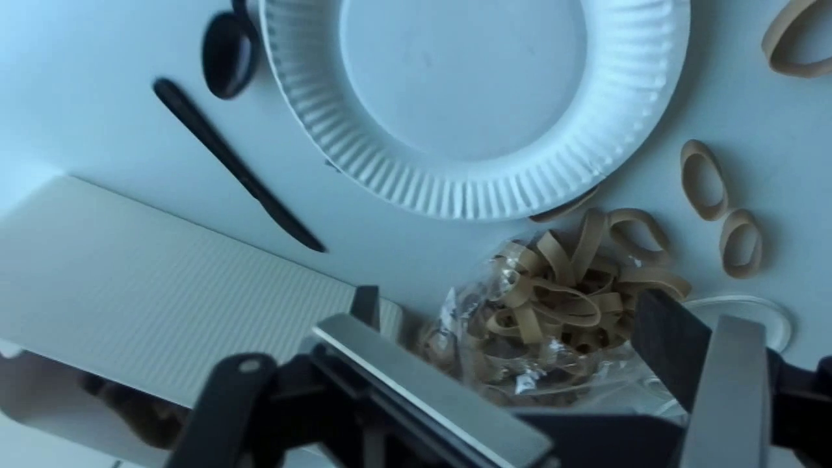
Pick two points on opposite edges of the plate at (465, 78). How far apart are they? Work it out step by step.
True size: about 21.6 cm
Opposite edges: (291, 110), (664, 110)
Size in pixels = 664 - 291 = 373 px
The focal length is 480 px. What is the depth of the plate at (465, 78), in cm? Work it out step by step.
Depth = focal length * true size / size in pixels = 480 * 21.6 / 373 = 27.8 cm
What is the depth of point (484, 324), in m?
0.364
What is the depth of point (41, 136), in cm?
42.3
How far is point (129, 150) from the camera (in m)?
0.405
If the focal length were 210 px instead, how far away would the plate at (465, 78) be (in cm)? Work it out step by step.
Depth = focal length * true size / size in pixels = 210 * 21.6 / 373 = 12.2 cm
